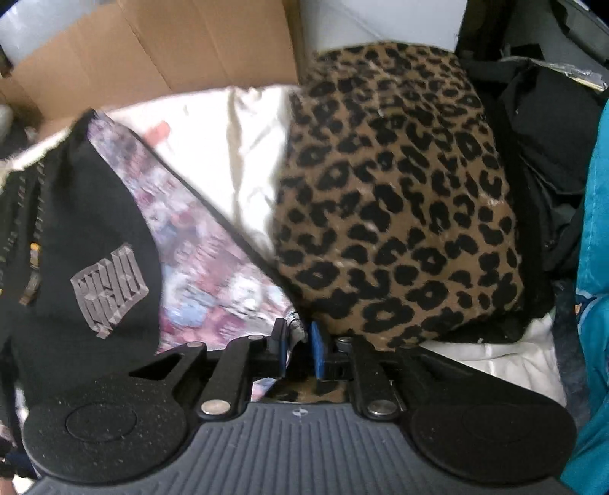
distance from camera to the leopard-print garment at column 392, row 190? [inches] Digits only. 7.2
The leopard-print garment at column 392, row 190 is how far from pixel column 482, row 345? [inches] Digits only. 5.7
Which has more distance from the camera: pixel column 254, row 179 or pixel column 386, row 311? pixel column 254, row 179
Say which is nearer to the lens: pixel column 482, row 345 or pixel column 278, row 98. pixel column 482, row 345
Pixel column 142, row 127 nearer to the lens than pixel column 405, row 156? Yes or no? No
